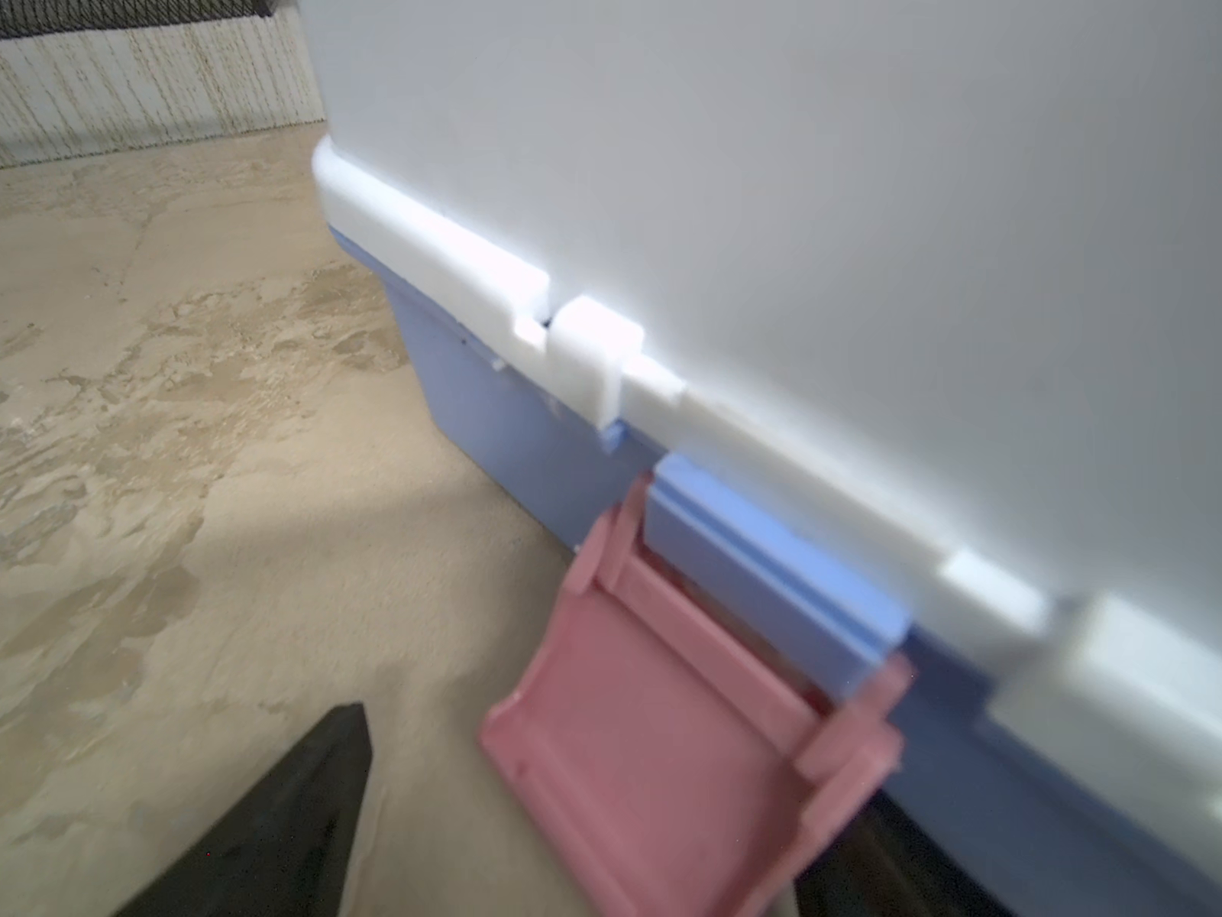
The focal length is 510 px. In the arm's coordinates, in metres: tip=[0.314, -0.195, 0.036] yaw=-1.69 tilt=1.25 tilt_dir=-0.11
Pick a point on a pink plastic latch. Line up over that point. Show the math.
Pink plastic latch: at (683, 778)
Going straight down, the gripper lands at: (562, 740)
Error right in the image ≈ 0.018 m
Error up in the image ≈ -0.010 m
Image right, in the arm's axes = (cos(yaw), sin(yaw)) = (cos(-1.69), sin(-1.69)) = (-0.119, -0.993)
Image up, in the arm's axes = (-sin(yaw), cos(yaw)) = (0.993, -0.119)
Move = error right × image right + error up × image up = 0.018 × (-0.119, -0.993) + (-0.010) × (0.993, -0.119) = (-0.012, -0.017) m
New position = tip + move = (0.314, -0.195) + (-0.012, -0.017) = (0.302, -0.212) m
Length of the move = √((-0.012)² + (-0.017)²) = 0.021 m
Lined up before the move (within 0.02 m)? 0.021 ≥ 0.02, so no
